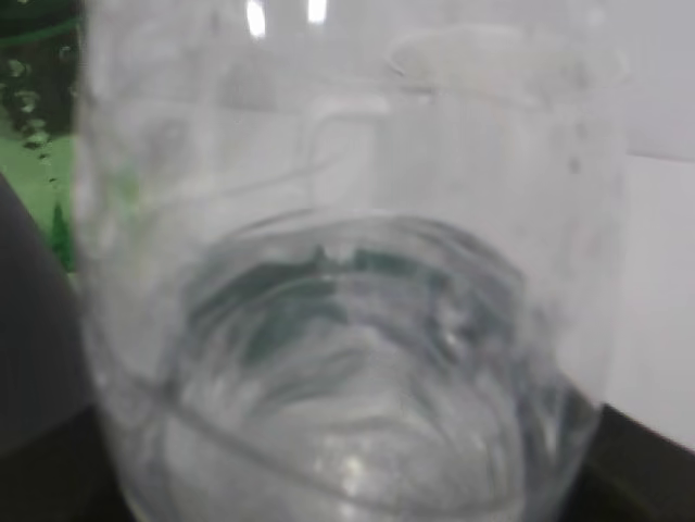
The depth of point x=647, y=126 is 29.6 cm.
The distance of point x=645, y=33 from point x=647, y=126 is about 5.0 cm.
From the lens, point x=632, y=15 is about 27.1 cm away.
